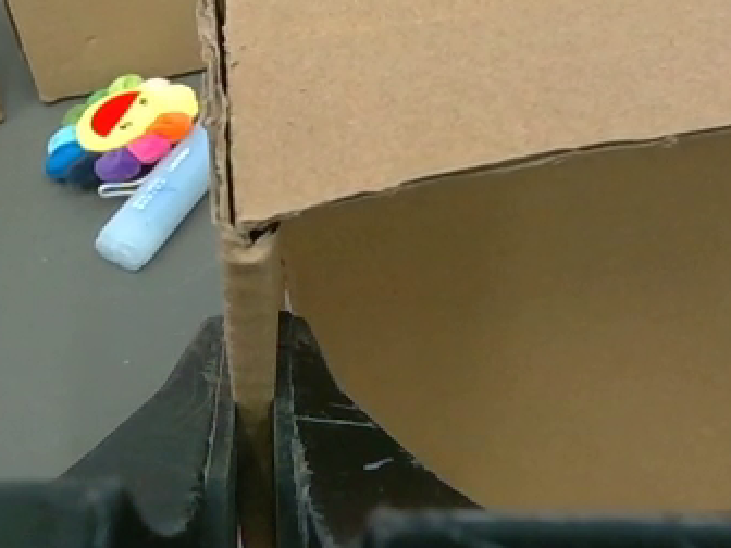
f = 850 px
**Question:** Someone facing the camera is told to glance toward the flower toy. With 12 o'clock straight ahead, should they glance nearer 3 o'clock or 9 o'clock?
**Answer:** 3 o'clock

**Question:** Suppose the arm on whichever side of the frame is closer handles the flower toy. Is that the left-side arm?
**Answer:** yes

